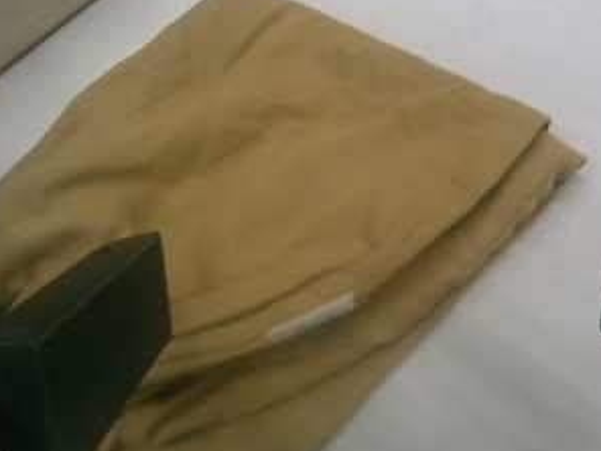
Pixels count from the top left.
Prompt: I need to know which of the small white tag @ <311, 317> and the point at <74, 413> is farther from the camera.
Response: small white tag @ <311, 317>

